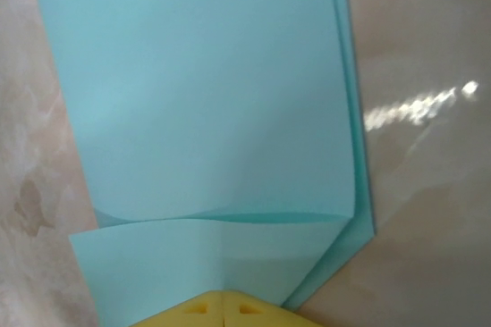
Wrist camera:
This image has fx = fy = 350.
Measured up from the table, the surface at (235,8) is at 0mm.
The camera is 64mm above the table.
